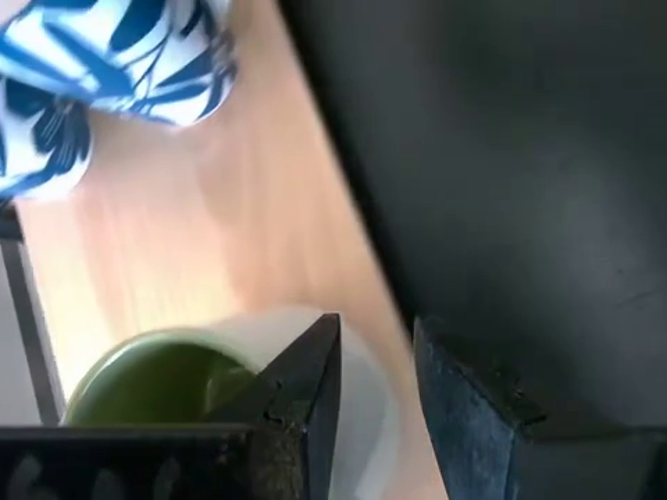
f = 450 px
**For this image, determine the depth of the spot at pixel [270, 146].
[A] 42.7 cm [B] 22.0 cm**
[B] 22.0 cm

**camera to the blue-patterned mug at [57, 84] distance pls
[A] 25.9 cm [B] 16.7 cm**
[B] 16.7 cm

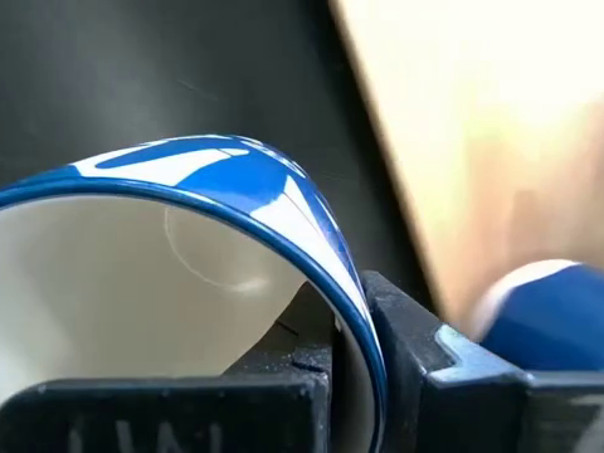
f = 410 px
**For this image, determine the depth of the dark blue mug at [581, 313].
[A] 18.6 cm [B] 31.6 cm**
[A] 18.6 cm

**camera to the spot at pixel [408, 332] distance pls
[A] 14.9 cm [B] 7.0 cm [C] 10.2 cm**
[B] 7.0 cm

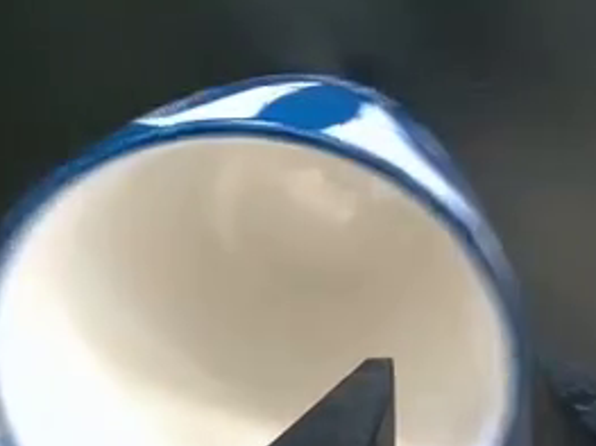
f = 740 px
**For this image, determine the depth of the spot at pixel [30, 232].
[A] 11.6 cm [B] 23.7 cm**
[A] 11.6 cm

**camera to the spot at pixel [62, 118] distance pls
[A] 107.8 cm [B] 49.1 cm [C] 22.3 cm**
[C] 22.3 cm

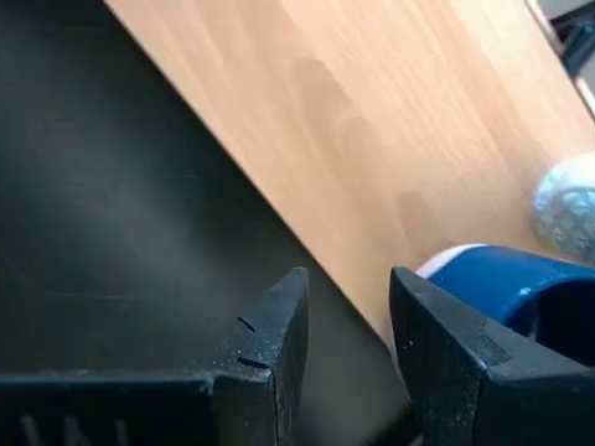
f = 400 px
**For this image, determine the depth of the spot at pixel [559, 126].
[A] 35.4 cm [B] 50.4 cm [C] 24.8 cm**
[C] 24.8 cm

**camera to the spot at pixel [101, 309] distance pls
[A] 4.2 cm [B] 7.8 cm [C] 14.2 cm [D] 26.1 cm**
[D] 26.1 cm

